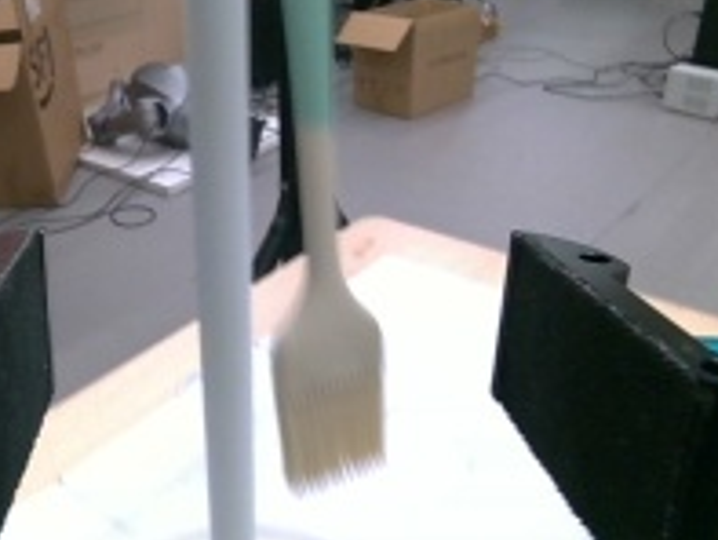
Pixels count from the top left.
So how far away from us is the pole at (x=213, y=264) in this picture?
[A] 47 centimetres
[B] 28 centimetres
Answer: [B]
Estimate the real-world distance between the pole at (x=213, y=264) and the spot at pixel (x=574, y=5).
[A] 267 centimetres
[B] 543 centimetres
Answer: [B]
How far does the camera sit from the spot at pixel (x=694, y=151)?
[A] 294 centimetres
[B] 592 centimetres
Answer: [A]
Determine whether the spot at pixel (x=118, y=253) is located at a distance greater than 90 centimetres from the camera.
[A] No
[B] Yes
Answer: [B]
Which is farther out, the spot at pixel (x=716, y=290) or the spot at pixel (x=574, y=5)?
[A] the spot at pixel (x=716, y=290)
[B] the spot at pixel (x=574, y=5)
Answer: [B]
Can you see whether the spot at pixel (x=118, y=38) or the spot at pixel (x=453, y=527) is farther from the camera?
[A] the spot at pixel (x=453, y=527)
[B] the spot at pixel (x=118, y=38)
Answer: [B]
